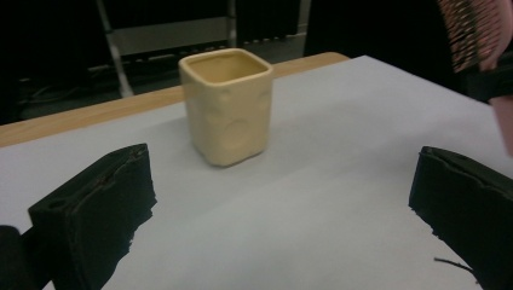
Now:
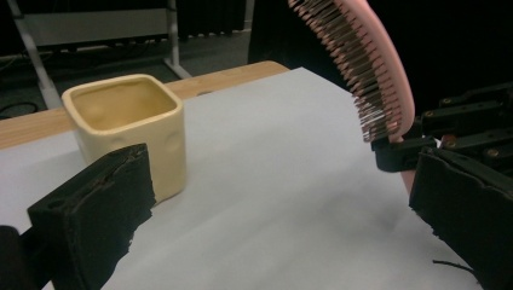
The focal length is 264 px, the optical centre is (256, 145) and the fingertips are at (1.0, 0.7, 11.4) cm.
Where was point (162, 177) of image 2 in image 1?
[251, 133]
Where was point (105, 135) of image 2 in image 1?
[217, 87]
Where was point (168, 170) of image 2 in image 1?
[257, 128]
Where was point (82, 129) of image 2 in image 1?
[200, 83]
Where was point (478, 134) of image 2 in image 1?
out of view
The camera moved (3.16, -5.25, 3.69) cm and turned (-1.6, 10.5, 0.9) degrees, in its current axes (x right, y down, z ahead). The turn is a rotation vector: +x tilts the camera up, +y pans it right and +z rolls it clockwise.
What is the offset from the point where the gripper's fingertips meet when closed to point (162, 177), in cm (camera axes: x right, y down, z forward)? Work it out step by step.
Same point in image 1: (251, 133)
Lens distortion: small
Without the rotation = (251, 133) rotated by (1.6, -10.5, -0.9) degrees = (202, 126)
Disparity in y = 126 − 177 = -51 px
Pixels from centre = 126 − 145 = -19 px
Depth = (focal length × move down − pixels from centre × move ahead) / disparity = (264 × (-5.25) − (-19) × 3.69) / (-51) = (-1386 − (-70.11)) / (-51) = -1315.89 / (-51) = 25.8 cm
Right of the camera = (x − centre x) × depth / focal length = (162 − 256) × 25.8 / 264 = -9.2 cm
Down from the camera = (y − centre y) × depth / focal length = (177 − 145) × 25.8 / 264 = 3.1 cm
From the fingertips = (right, down, depth) − fingertips = (-9.2, 3.1, 25.8) − (1.0, 0.7, 11.4) = (-10.2, 2.4, 14.4) cm
Between the fingers? no
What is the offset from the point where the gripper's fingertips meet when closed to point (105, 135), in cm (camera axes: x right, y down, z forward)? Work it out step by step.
Same point in image 1: (217, 87)
Lens distortion: small
Without the rotation = (217, 87) rotated by (1.6, -10.5, -0.9) degrees = (164, 77)
Disparity in x = 164 − 105 = 59 px
Pixels from centre = 164 − 256 = -92 px
Depth = (focal length × move right − pixels from centre × move ahead) / disparity = (264 × 3.16 − (-92) × 3.69) / 59 = (834.24 − (-339.48)) / 59 = 1173.72 / 59 = 19.9 cm
Right of the camera = (x − centre x) × depth / focal length = (105 − 256) × 19.9 / 264 = -11.4 cm
Down from the camera = (y − centre y) × depth / focal length = (135 − 145) × 19.9 / 264 = -0.8 cm
From the fingertips = (right, down, depth) − fingertips = (-11.4, -0.8, 19.9) − (1.0, 0.7, 11.4) = (-12.4, -1.5, 8.5) cm
Between the fingers? no
